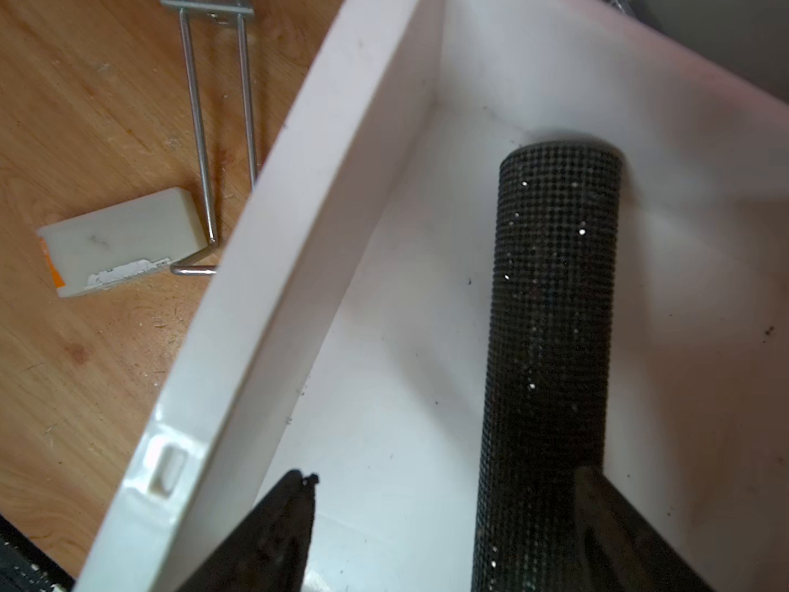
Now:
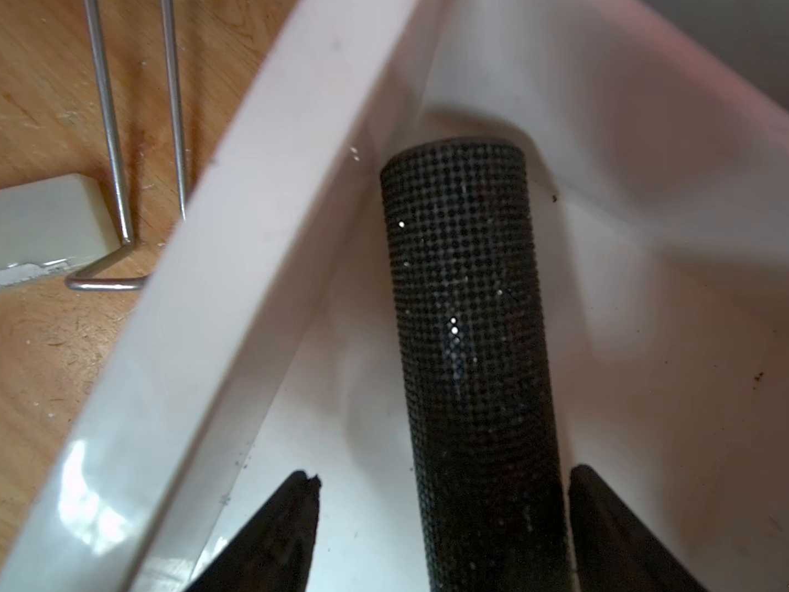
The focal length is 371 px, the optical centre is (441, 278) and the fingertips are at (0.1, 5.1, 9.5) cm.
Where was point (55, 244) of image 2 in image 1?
[161, 244]
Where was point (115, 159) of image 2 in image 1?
[205, 174]
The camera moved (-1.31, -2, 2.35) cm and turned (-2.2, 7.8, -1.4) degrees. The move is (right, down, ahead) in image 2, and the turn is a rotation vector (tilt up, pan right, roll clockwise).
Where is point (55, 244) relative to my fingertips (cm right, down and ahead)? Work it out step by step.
Same point in image 1: (161, 244)
Lens distortion: small
With the camera's turn undone = (161, 244) rotated by (2.2, -7.8, 1.4) degrees = (72, 216)
Parallax in y = 216 - 244 = -28 px
Pixels from centre = 216 - 278 = -62 px
Depth = (focal length · move down - pixels from centre · move ahead) / parallax = (371 · (-2) - (-62) · 2.35) / (-28) = (-742 - (-145.7)) / (-28) = -596.3 / (-28) = 21.3 cm
Right of the camera ≈ -22.2 cm
Down from the camera ≈ -1.8 cm
From the fingertips = (right, down, depth) - fingertips = (-22.2, -1.8, 21.3) - (0.1, 5.1, 9.5) = (-22.3, -6.9, 11.8) cm
Between the fingers? no
